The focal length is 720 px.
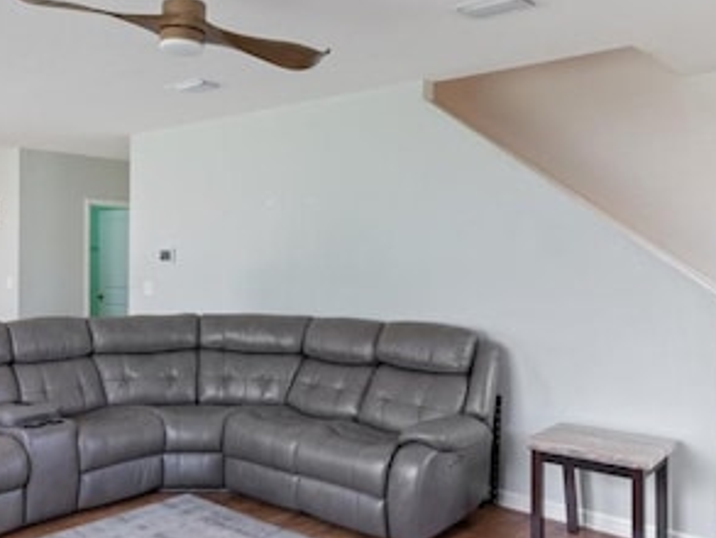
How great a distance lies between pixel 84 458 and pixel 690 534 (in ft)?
10.2

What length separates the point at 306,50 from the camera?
108 inches

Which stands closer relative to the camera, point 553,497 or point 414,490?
point 414,490

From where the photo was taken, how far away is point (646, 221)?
492 centimetres

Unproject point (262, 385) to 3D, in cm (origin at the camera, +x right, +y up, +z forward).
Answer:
(-66, -77, 476)

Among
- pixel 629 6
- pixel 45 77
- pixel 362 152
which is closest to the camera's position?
pixel 629 6

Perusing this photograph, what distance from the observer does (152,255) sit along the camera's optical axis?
6141 millimetres

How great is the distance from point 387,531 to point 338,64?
99.4 inches

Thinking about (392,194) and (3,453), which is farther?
(392,194)

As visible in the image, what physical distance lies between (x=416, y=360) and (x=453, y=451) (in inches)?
28.0

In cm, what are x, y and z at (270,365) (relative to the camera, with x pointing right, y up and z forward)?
(-62, -65, 482)

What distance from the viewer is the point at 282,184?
208 inches

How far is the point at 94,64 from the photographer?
393 cm

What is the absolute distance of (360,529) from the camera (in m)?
3.67

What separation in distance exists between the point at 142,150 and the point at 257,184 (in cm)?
142

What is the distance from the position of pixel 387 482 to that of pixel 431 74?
2.41m

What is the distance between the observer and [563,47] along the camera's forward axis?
3.97 metres

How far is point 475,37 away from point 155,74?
1855mm

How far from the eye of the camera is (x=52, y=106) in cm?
495

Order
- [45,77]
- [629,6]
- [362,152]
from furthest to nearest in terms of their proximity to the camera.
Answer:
[362,152] > [45,77] > [629,6]

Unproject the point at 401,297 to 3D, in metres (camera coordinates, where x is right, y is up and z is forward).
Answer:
(0.25, -0.18, 4.77)

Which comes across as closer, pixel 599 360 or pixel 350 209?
pixel 599 360

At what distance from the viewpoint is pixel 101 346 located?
15.2 ft
